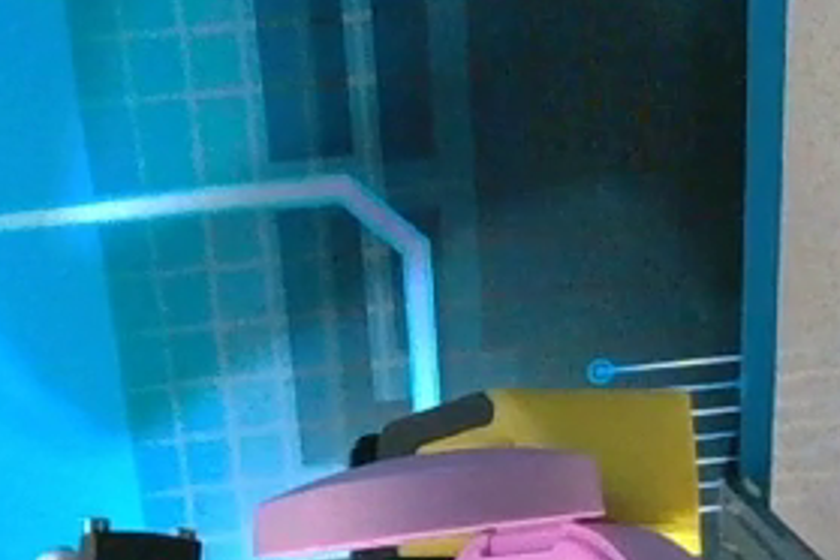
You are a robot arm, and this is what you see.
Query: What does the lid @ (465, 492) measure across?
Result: 0.011 meters
